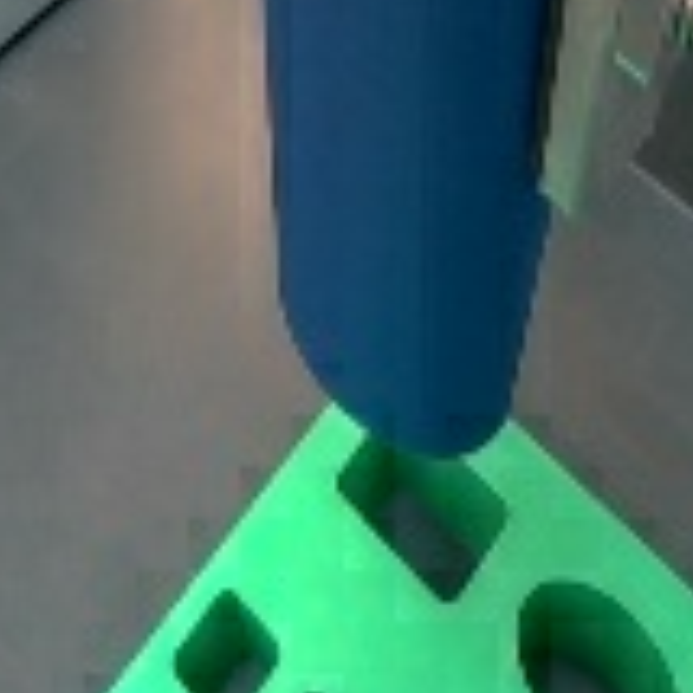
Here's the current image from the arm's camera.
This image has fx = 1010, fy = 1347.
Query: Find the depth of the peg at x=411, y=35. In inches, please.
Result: 4.7 in
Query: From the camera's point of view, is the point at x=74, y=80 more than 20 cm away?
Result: Yes
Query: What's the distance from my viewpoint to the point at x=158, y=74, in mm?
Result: 507 mm
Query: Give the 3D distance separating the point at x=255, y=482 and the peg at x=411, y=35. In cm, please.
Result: 30.4 cm
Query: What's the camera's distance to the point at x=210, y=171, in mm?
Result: 479 mm
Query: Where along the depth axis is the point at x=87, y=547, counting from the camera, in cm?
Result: 40.6 cm
